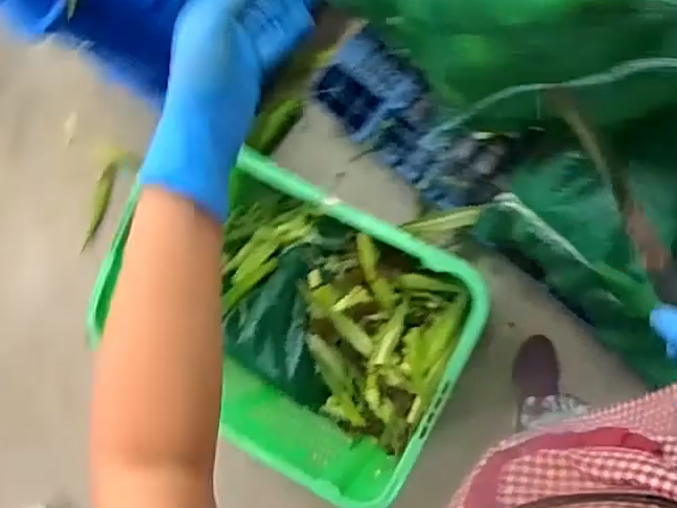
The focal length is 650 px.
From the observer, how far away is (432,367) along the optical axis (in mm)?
1199

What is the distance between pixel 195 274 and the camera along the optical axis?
14.52 inches

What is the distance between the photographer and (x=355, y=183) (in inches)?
57.34

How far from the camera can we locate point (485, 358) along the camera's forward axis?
4.366 feet

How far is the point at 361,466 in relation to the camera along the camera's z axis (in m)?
1.17

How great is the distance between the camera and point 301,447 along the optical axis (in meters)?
1.15

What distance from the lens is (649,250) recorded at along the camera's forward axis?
0.46m

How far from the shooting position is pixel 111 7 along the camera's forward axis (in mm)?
938

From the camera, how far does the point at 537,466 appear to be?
558mm
